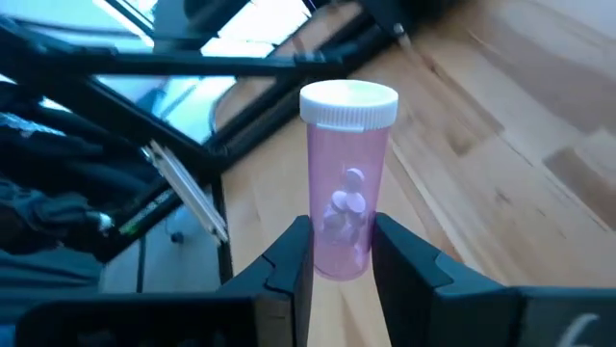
Is the pink pill bottle seen at (x=346, y=194) nearer to the camera than the point at (x=428, y=52), or the other way round? -> the pink pill bottle seen at (x=346, y=194)
I'm checking: the point at (x=93, y=151) further than 2000 mm from the camera? Reply YES or NO. -> NO
Which one is more distant from the lens: the point at (x=40, y=58) or the point at (x=100, y=174)? -> the point at (x=100, y=174)
Quick one: the point at (x=352, y=173) or the point at (x=58, y=218), which is farther out from the camera? -> the point at (x=58, y=218)
Guess how far the point at (x=315, y=97) is from the lens. I need it in mm. -> approximately 83 mm
what's the real distance the pink pill bottle seen at (x=346, y=194) to the point at (x=40, y=58)
I need it in mm. -> approximately 342 mm
